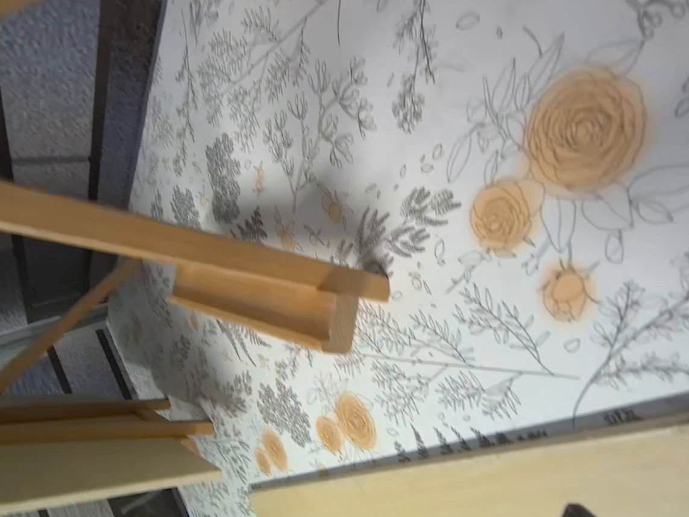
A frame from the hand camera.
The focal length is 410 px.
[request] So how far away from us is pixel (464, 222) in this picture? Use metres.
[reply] About 0.187 m
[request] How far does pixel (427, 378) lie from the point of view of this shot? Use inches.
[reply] About 8.8 in
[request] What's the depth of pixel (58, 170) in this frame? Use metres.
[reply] About 0.488 m
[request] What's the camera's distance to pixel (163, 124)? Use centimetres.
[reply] About 39.5 cm
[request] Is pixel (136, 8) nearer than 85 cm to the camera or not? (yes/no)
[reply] Yes
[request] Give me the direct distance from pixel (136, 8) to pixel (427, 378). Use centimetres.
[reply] About 38.4 cm
